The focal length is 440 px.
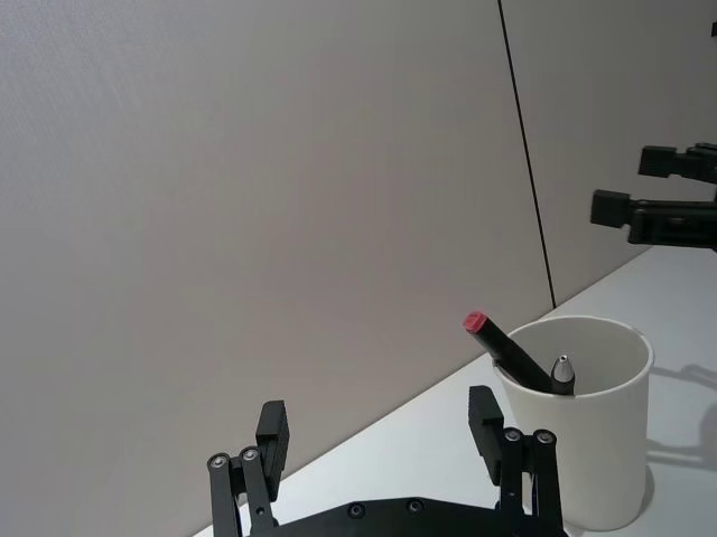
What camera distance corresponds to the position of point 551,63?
482mm

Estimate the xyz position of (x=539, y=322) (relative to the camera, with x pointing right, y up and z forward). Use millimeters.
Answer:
(125, -42, 307)

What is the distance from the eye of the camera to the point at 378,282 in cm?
41.6

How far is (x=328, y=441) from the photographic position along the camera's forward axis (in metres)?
0.413

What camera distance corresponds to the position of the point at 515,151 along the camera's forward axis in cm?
47.6

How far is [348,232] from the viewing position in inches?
15.55

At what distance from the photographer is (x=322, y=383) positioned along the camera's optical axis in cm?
40.2

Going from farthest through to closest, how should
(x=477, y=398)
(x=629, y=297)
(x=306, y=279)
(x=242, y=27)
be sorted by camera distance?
(x=629, y=297), (x=306, y=279), (x=242, y=27), (x=477, y=398)

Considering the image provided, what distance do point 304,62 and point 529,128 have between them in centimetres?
26.2

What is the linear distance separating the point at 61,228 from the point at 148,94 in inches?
4.30

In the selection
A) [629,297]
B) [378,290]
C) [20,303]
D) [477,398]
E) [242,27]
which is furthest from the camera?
[629,297]

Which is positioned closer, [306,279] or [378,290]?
[306,279]

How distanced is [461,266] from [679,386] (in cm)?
21.2

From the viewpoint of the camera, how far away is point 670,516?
0.889 ft

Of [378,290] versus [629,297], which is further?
[629,297]

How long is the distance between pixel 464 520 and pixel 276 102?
0.317 metres

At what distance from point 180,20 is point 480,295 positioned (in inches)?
14.64

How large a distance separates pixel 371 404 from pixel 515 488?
0.300m

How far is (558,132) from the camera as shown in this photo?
50.1 cm

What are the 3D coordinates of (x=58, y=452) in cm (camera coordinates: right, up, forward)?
(-21.2, -13.4, 30.7)

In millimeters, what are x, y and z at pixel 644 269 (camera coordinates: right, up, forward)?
(367, -9, 564)

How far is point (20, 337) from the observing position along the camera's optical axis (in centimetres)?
28.8

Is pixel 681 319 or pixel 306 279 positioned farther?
pixel 681 319
